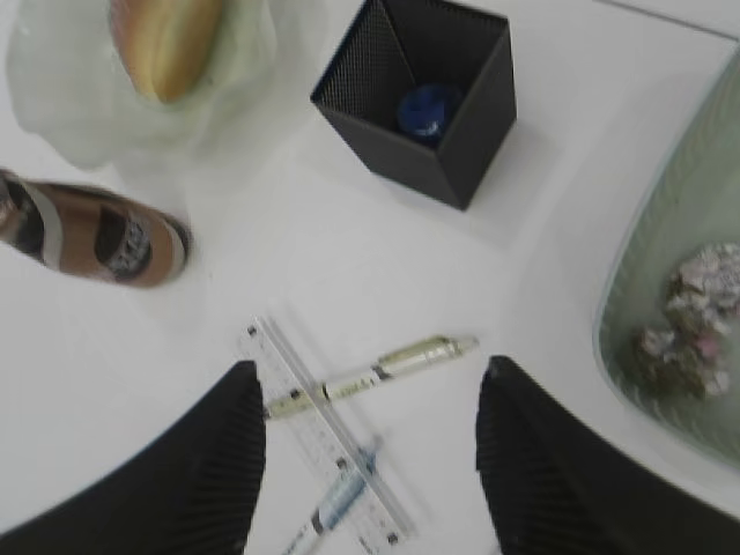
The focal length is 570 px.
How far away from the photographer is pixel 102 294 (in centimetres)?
41.4

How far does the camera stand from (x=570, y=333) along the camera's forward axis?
321 mm

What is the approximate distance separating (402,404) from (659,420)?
5.67 inches

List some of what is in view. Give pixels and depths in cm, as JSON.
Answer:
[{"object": "bread", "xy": [169, 41], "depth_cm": 38.4}]

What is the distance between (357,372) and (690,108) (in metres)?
0.248

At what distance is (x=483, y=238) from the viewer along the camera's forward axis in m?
0.345

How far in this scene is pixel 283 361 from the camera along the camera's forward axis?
364 millimetres

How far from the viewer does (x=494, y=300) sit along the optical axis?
0.336 m

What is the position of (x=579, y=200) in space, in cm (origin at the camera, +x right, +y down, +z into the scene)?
(12.2, -3.2, 33.4)

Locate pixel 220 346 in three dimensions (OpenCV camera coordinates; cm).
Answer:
(-10.2, 6.1, 38.0)

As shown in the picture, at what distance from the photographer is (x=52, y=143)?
384 millimetres

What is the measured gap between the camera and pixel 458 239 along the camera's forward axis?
0.349 metres

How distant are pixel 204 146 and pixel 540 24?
0.246 m

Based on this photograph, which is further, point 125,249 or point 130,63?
point 130,63

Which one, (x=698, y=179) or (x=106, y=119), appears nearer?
(x=698, y=179)

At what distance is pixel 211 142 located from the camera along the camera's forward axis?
41.6 cm

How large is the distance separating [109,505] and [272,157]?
0.347 m

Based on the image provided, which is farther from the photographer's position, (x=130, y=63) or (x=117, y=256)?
(x=130, y=63)
